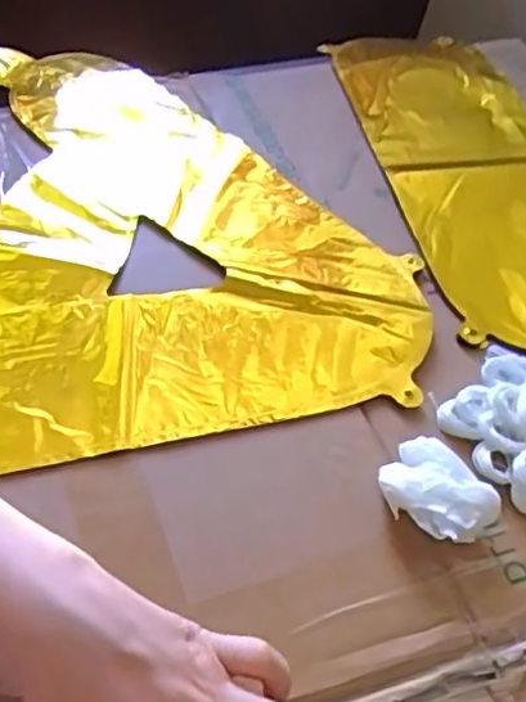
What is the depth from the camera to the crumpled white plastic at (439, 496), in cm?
37.1
